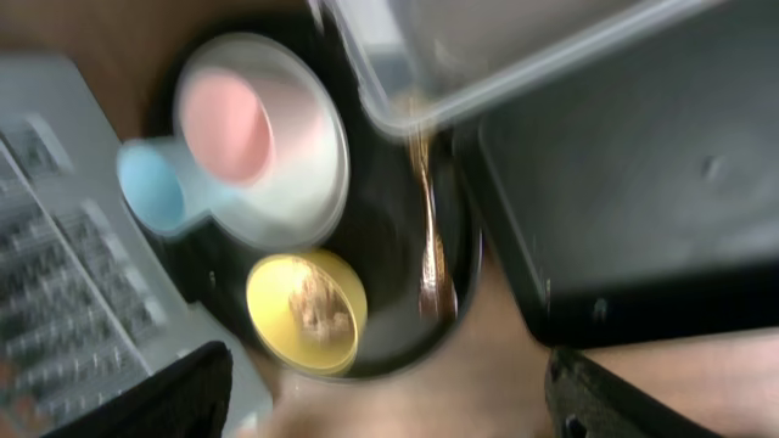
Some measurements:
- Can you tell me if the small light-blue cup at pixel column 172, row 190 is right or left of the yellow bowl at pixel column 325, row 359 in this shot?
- left
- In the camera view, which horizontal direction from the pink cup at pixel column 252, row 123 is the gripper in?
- right
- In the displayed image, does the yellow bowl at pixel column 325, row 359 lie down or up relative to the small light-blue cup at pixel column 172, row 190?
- down
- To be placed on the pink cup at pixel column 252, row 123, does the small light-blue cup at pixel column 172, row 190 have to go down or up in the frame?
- up
